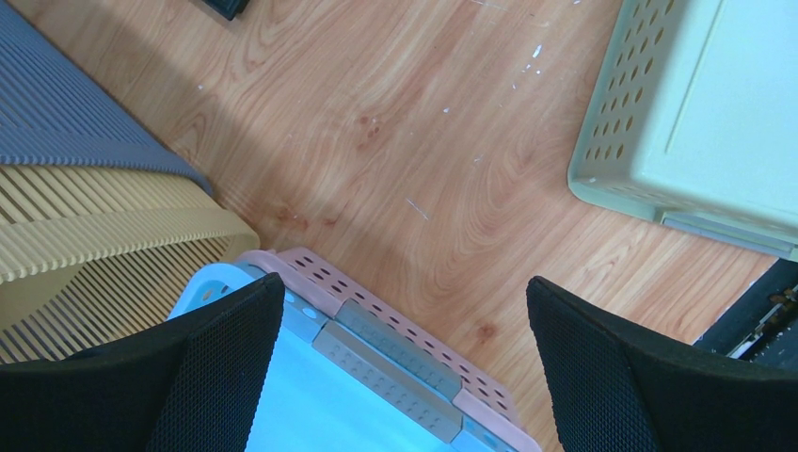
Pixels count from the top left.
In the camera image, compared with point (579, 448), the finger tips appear higher.
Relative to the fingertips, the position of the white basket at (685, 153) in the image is higher.
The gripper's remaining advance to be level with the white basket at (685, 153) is 0.07 metres.
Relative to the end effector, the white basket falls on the right.
